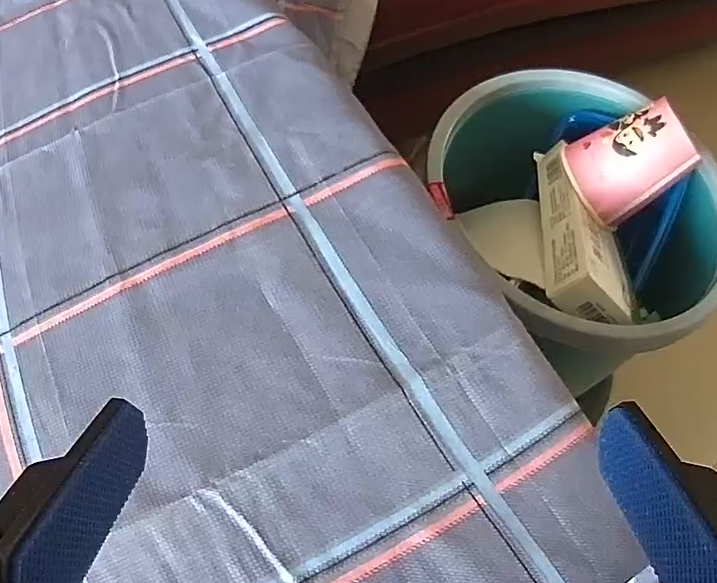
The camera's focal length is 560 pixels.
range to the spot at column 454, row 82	72.0 centimeters
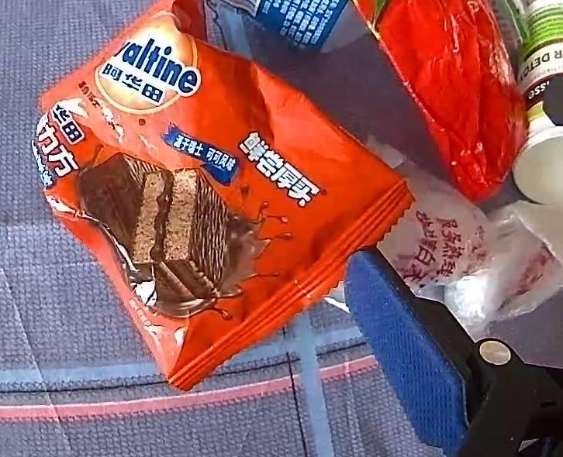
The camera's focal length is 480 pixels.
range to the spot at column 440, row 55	13.0 centimeters
